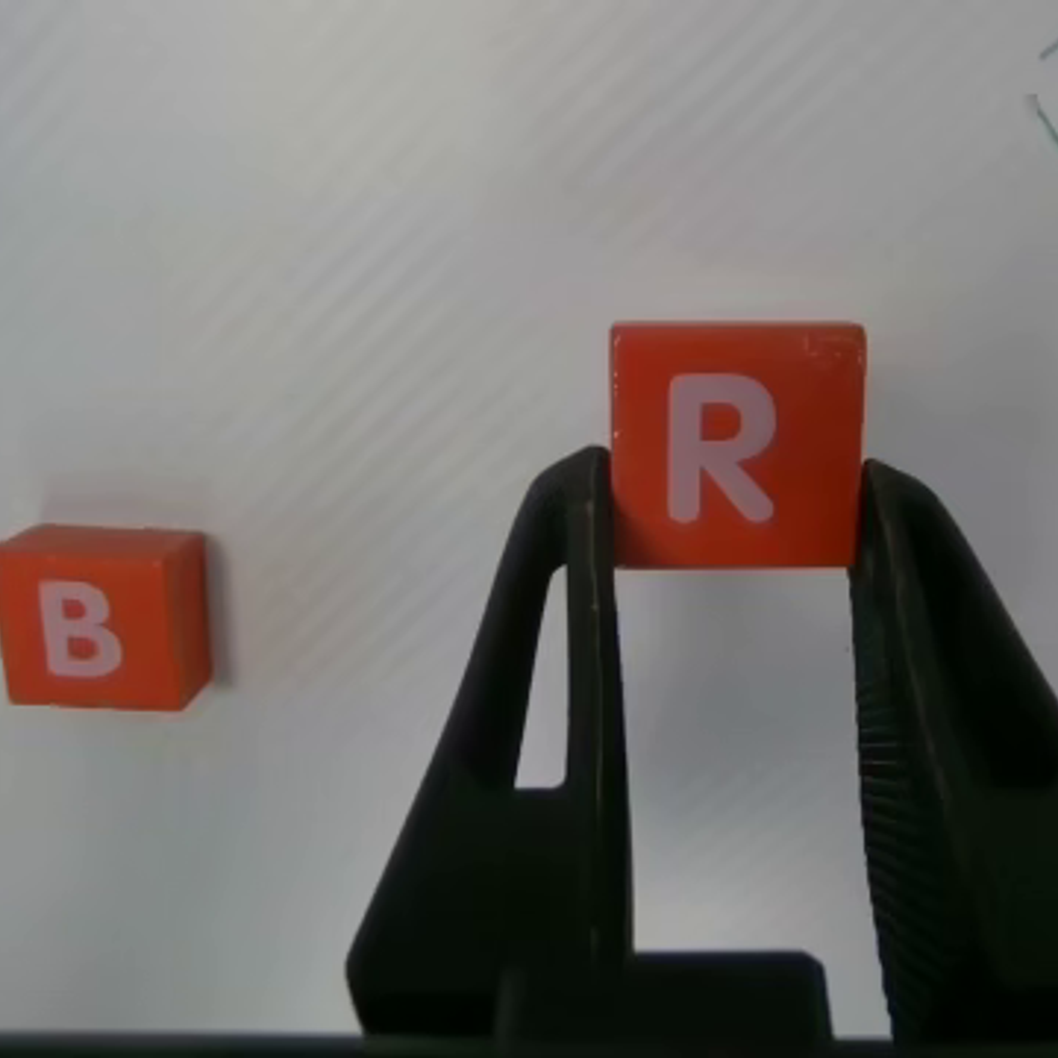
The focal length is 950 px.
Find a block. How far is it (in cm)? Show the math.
Location: (736, 395)
Edges: (612, 445), (859, 445)
Size in pixels = 859 - 612 = 247 px
Real size: about 2.9 cm
Distance from the camera = focal length * real size / size in pixels = 950 * 2.9 / 247 = 11.2 cm
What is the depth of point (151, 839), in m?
0.19
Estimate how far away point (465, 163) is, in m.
0.15
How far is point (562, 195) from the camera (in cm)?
15.7
